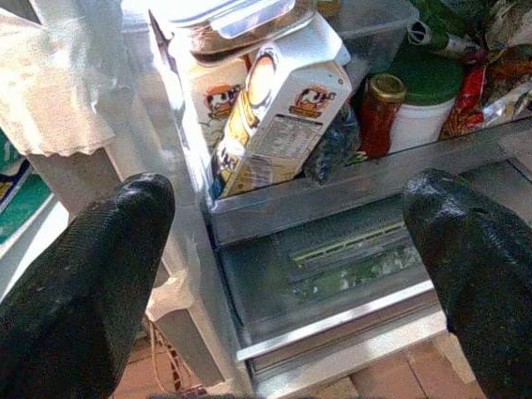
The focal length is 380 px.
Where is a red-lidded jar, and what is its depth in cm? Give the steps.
Pixel: (378, 113)
Edge pixels: (370, 157), (389, 74)
Size in the image = √((389 - 370)² + (157 - 74)²) = 85 px
True size ≈ 9.7 cm
Distance from the camera = focal length · true size / size in the image = 380 · 9.7 / 85 = 43.4 cm
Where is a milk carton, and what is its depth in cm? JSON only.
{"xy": [280, 117], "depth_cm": 34.0}
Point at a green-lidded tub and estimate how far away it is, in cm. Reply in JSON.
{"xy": [430, 89], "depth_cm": 40.7}
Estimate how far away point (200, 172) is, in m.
0.41
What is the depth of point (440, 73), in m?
0.42
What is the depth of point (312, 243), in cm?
49.1
